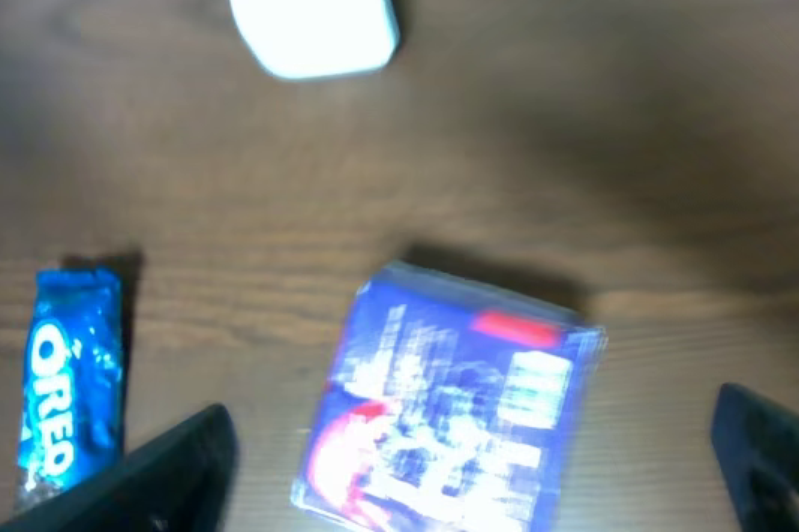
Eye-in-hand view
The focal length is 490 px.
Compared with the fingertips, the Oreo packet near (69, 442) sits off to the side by 22.7 centimetres to the left.
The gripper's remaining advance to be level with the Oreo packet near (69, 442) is 13.6 centimetres.
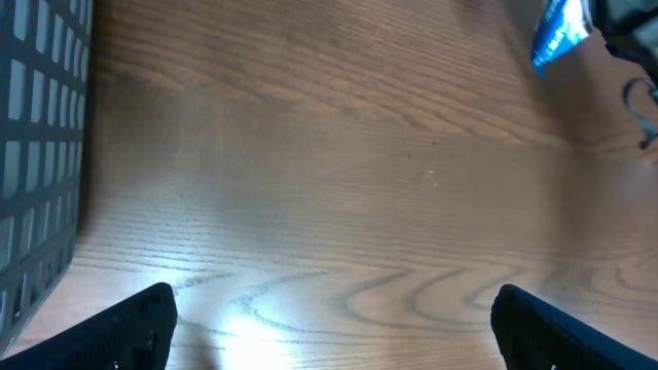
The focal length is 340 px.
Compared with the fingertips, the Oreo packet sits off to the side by 17.9 centimetres to the right.
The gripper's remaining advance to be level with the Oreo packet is 21.2 centimetres.
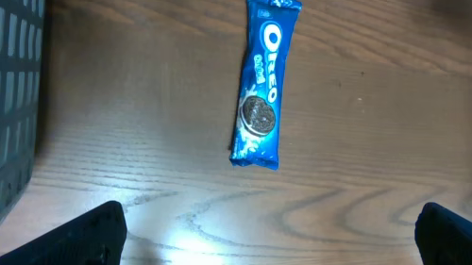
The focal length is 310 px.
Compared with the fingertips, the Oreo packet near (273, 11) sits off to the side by 0.5 centimetres to the right.
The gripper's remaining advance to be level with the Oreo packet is 28.6 centimetres.
